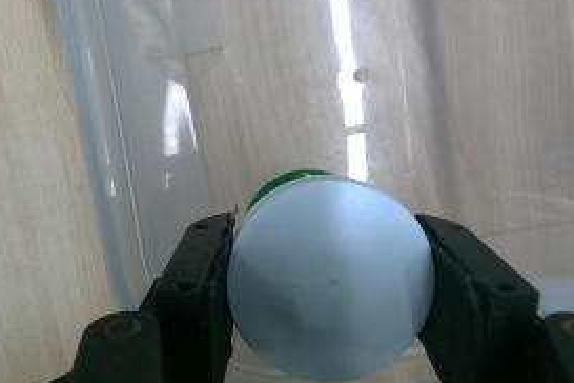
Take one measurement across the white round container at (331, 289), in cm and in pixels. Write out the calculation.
True size: about 4.0 cm
Opposite edges: (331, 175), (331, 381)
Size in pixels = 381 - 175 = 206 px
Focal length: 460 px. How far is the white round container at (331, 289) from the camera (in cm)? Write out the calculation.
Distance from the camera = focal length * true size / size in pixels = 460 * 4.0 / 206 = 8.9 cm
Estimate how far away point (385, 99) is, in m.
0.182
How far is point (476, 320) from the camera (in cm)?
7.3
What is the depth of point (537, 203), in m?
0.189
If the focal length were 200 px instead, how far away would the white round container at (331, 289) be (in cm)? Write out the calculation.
Distance from the camera = focal length * true size / size in pixels = 200 * 4.0 / 206 = 3.9 cm
